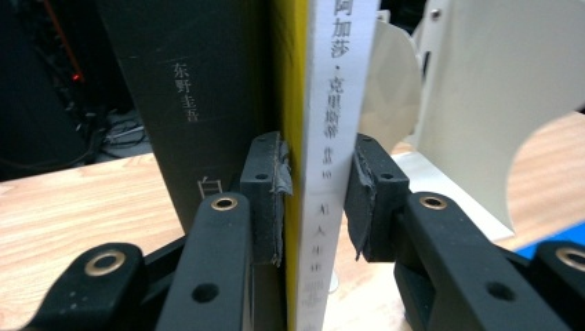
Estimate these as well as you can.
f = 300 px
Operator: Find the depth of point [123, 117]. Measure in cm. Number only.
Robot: 183.8
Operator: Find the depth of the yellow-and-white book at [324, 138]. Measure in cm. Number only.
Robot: 8.4
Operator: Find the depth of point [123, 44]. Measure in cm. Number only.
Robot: 8.2
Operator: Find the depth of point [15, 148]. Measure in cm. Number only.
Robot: 119.8
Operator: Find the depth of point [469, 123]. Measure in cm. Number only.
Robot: 27.1
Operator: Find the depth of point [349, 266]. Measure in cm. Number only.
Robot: 23.2
